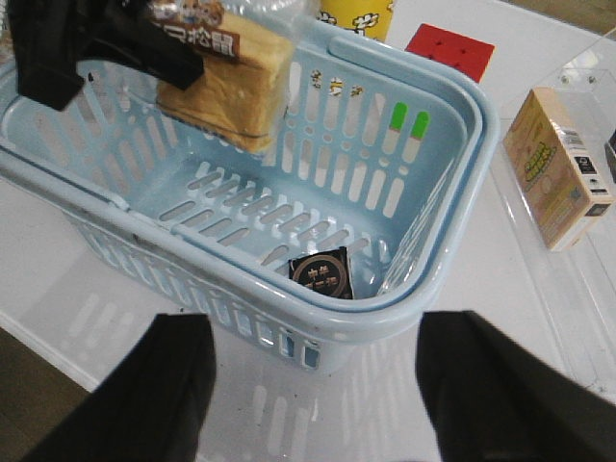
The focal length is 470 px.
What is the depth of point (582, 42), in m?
0.71
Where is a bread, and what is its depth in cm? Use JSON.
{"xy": [236, 101], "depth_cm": 30.7}
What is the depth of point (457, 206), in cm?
27.9
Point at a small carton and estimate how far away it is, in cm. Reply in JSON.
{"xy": [568, 194], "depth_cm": 44.9}
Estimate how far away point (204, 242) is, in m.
0.26
